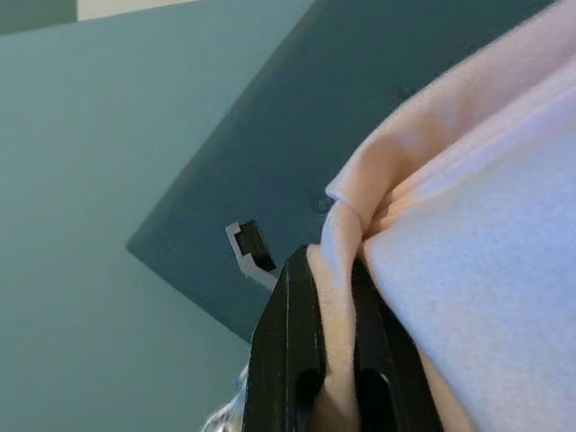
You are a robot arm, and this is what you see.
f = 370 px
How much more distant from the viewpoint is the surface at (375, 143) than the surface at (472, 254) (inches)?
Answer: 1.2 in
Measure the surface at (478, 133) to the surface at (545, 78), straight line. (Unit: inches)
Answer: 0.7 in
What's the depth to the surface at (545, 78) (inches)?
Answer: 3.3 in
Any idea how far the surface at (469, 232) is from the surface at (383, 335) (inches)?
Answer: 1.0 in
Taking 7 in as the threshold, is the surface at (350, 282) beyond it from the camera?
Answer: No
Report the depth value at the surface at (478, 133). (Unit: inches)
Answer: 3.4 in
